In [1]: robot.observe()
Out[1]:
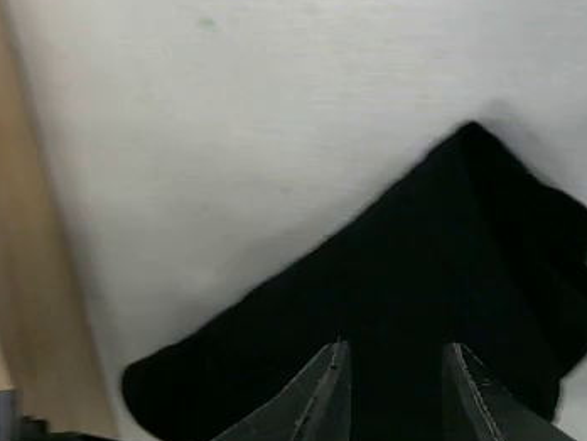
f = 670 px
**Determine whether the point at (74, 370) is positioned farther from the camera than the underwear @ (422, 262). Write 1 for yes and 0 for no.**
1

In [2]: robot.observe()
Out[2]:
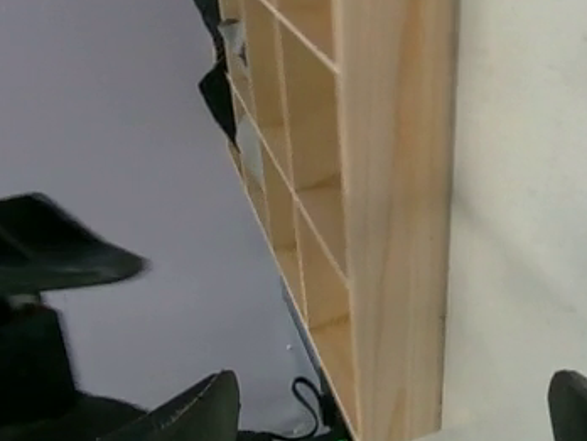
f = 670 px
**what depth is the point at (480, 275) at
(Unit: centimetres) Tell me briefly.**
About 28.4cm.

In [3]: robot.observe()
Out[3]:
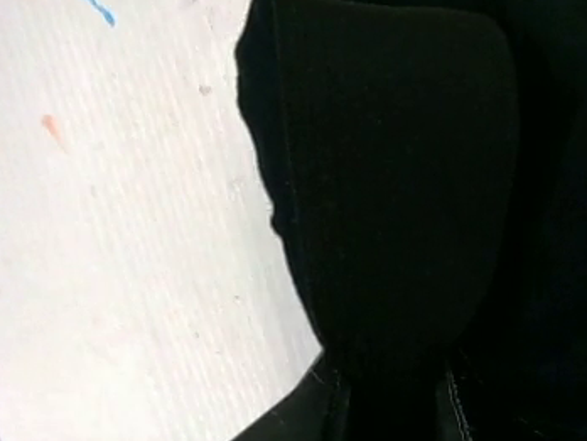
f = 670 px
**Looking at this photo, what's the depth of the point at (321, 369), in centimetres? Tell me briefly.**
The camera is 12.2cm from the point at (321, 369).

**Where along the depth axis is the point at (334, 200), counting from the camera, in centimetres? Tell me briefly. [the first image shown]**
I'd say 25.4cm.

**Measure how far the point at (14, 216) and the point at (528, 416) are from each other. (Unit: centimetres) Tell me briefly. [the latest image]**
Approximately 15.6cm.

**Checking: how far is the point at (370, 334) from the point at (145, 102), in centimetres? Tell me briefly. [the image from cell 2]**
Looks like 46.0cm.

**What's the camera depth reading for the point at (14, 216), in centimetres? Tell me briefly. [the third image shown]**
Around 20.8cm.

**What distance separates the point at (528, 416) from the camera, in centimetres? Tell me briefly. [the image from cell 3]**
About 12.6cm.

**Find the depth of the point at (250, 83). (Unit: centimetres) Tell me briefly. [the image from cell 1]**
Somewhere near 25.6cm.

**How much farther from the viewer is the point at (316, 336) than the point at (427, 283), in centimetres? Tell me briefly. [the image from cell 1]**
The point at (316, 336) is 3.9cm farther back.

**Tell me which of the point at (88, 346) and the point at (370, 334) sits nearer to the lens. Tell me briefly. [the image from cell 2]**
The point at (370, 334), I think.

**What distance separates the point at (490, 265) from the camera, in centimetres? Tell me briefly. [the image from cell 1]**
Estimated at 21.7cm.

